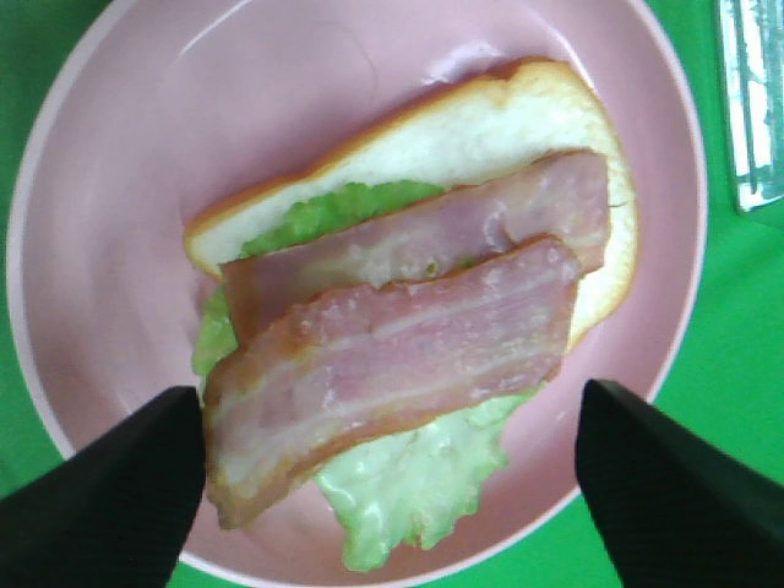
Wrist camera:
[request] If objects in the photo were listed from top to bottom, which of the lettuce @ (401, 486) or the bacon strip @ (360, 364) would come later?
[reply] The lettuce
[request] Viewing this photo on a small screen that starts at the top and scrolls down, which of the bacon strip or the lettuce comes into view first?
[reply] The bacon strip
